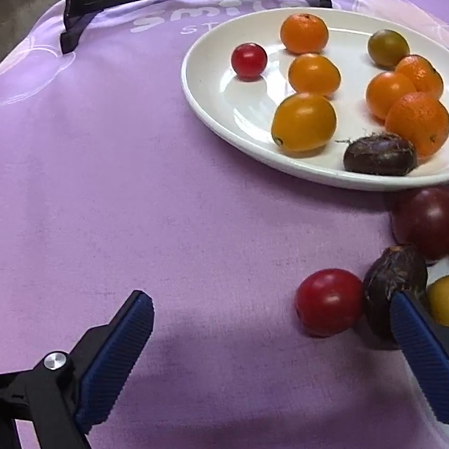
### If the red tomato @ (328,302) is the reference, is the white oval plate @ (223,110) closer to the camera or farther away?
farther

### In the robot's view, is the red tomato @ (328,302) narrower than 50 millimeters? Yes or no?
yes

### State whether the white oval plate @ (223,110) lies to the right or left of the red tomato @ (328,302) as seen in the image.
left

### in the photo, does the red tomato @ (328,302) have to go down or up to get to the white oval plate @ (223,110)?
up

